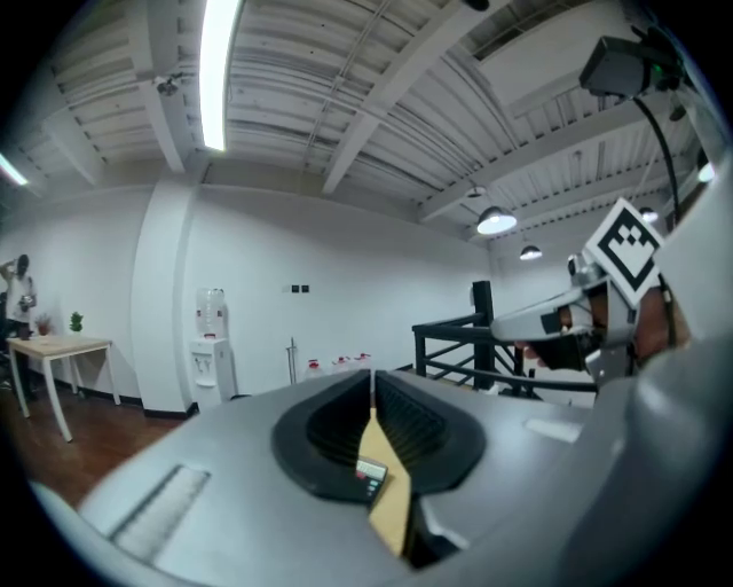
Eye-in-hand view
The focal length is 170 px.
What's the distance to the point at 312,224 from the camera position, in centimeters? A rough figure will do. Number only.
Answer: 202
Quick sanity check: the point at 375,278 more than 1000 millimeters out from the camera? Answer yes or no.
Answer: Yes.
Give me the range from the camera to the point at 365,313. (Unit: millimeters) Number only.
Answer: 2268
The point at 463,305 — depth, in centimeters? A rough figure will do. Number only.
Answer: 346
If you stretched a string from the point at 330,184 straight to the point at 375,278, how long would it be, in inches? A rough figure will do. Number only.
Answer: 53
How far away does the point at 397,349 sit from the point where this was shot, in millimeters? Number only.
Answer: 2443
